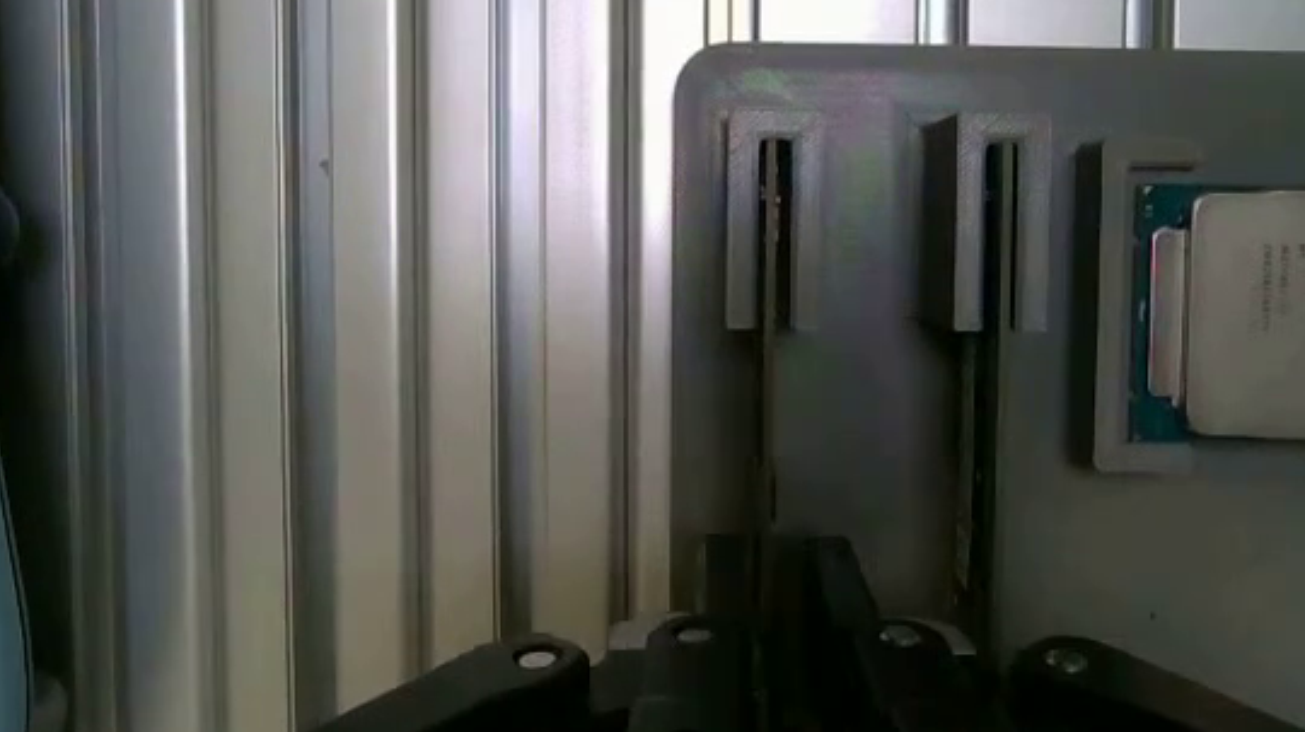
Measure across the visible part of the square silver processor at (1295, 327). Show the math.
Real span ~ 4.2 cm
Edge pixels: (1293, 439), (1298, 192)
Apparent span = sqrt((1298 - 1293)**2 + (439 - 192)**2) = 247 px
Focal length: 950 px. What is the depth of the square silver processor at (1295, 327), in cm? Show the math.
Depth = focal length * real span / apparent span = 950 * 4.2 / 247 = 16.2 cm
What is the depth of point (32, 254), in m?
0.180
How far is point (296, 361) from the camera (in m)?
0.184
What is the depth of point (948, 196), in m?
0.156
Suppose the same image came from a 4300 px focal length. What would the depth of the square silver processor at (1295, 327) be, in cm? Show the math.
Depth = focal length * real span / apparent span = 4300 * 4.2 / 247 = 73.1 cm
